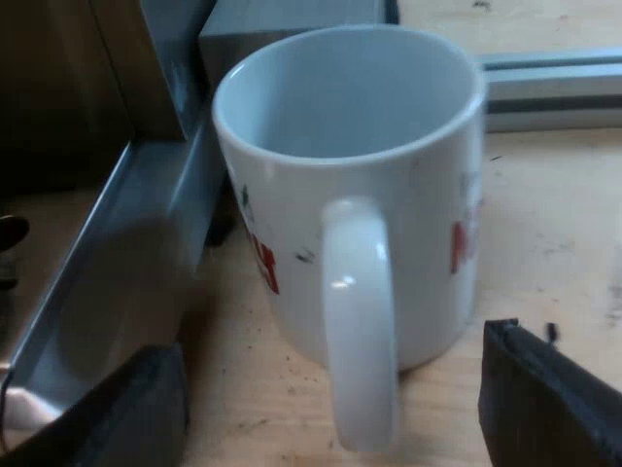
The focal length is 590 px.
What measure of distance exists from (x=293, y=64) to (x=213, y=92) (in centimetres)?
6.8

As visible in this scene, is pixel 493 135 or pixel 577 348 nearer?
pixel 577 348

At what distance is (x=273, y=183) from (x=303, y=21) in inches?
4.69

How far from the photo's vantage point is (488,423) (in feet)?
0.372

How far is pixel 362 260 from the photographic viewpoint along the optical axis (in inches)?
5.62

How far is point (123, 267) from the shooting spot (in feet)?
0.630

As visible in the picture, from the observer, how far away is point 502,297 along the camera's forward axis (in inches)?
9.10

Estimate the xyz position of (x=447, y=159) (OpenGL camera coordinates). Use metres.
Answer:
(0.034, 0.023, -0.160)

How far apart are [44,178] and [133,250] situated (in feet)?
0.196

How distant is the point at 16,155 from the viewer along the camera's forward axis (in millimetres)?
244

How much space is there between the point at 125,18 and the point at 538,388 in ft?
0.625

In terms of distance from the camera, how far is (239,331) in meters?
0.231

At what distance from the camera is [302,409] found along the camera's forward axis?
204 mm

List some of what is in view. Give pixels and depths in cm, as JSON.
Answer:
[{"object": "mug", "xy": [350, 185], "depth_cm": 15.6}]

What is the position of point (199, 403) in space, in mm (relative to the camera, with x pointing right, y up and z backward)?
(-42, -56, -209)

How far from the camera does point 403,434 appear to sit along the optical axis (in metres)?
0.193

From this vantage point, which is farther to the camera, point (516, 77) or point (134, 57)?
point (516, 77)

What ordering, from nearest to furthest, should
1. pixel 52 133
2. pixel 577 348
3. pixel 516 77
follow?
pixel 577 348, pixel 52 133, pixel 516 77
